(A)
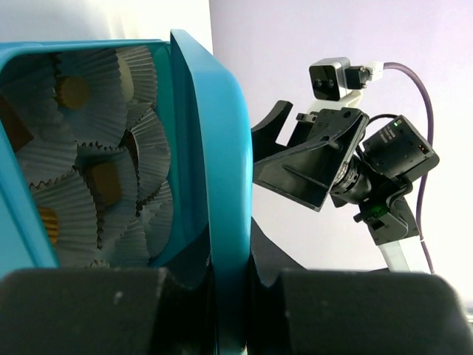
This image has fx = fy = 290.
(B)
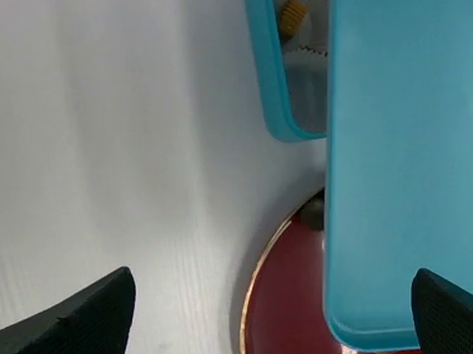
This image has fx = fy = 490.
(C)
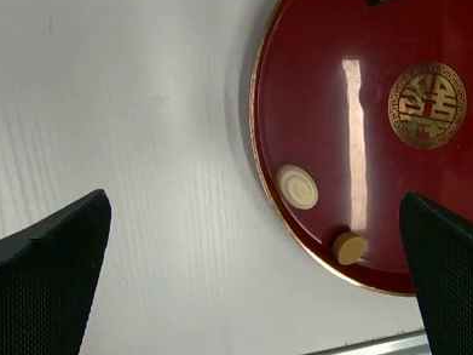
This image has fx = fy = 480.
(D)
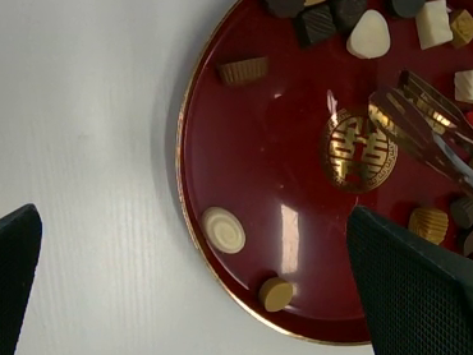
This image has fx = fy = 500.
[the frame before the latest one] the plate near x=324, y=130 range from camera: 36 cm
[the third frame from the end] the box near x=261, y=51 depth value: 40 cm
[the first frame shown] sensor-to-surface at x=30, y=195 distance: 10 cm
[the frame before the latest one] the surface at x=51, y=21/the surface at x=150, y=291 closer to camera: The surface at x=51, y=21
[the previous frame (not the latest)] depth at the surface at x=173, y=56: 33 cm
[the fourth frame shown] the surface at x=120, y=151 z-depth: 35 cm
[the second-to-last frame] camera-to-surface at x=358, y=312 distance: 40 cm
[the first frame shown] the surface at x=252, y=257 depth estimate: 9 cm
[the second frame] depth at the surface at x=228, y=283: 42 cm
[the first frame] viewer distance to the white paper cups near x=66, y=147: 15 cm
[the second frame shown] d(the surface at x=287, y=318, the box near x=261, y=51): 23 cm
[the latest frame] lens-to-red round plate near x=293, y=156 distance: 38 cm
